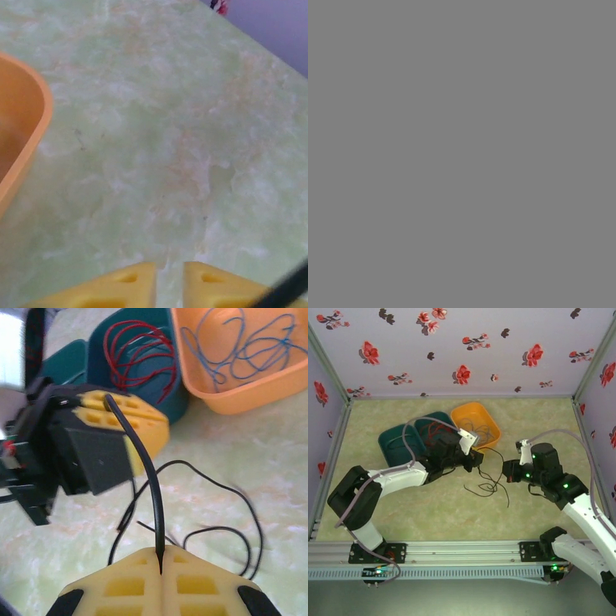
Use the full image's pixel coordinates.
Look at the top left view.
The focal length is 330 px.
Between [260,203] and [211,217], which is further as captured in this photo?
[260,203]

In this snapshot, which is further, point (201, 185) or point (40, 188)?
point (201, 185)

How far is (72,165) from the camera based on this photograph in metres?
0.285

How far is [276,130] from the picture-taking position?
0.402 m

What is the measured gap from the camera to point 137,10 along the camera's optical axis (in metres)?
0.464

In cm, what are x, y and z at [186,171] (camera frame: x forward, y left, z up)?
(32.0, -3.2, -1.8)

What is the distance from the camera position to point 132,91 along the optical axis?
36.3 centimetres

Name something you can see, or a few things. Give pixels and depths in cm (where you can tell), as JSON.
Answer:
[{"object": "orange tray", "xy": [36, 121]}, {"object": "pale green bench", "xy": [233, 121], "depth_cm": 38.5}]

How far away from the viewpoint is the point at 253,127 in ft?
1.282

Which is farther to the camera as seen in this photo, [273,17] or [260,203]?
[273,17]

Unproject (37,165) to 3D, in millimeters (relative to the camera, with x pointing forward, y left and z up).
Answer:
(274, 96, -9)

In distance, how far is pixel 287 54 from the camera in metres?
0.570

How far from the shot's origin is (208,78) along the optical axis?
0.423 metres

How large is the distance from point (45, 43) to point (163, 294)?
11.28 inches

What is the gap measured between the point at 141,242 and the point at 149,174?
0.066 meters

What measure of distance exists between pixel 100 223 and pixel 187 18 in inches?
14.26

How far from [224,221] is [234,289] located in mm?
234

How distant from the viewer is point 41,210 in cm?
25.3
